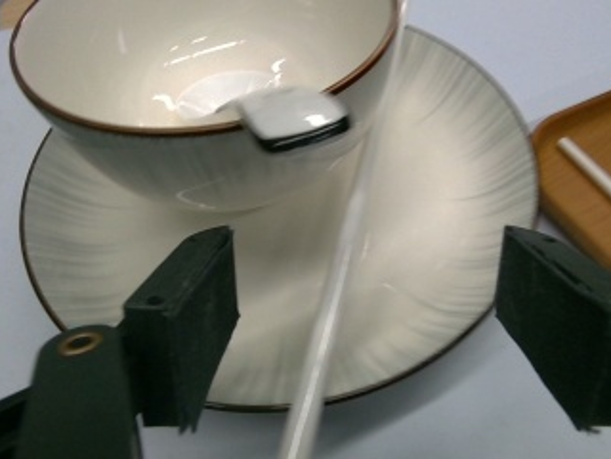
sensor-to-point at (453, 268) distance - 14 centimeters
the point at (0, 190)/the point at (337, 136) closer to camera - the point at (337, 136)
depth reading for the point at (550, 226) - 16 centimeters
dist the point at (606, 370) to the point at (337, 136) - 6 centimeters
